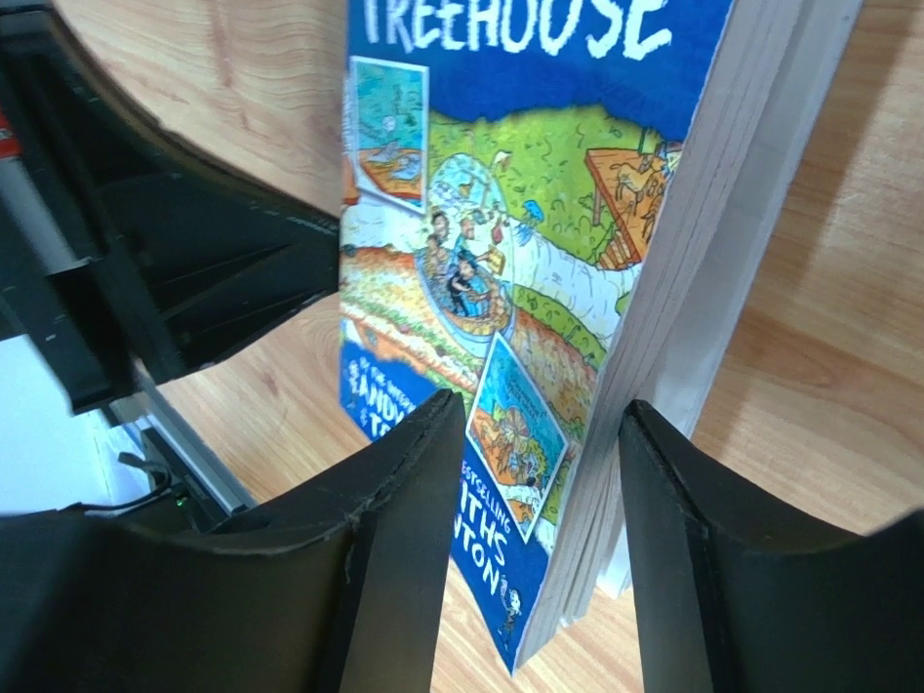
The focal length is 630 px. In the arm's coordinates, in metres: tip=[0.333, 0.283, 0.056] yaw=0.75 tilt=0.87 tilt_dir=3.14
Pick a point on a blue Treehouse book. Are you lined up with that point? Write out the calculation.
Blue Treehouse book: at (526, 89)
Where the gripper would land, going straight down: (538, 409)
Offset right in the picture ≈ -0.006 m
Offset up in the picture ≈ 0.073 m
Picture right, in the arm's axes = (cos(yaw), sin(yaw)) = (cos(0.75), sin(0.75)) = (0.732, 0.682)
Picture up, in the arm's axes = (-sin(yaw), cos(yaw)) = (-0.682, 0.732)
Move = offset right × picture right + offset up × picture up = -0.006 × (0.732, 0.682) + 0.073 × (-0.682, 0.732) = (-0.054, 0.049) m
New position = tip + move = (0.333, 0.283) + (-0.054, 0.049) = (0.279, 0.332) m
Length of the move = √((-0.054)² + 0.049²) = 0.073 m
Lined up (within 0.02 m)? 0.073 ≥ 0.02, so no
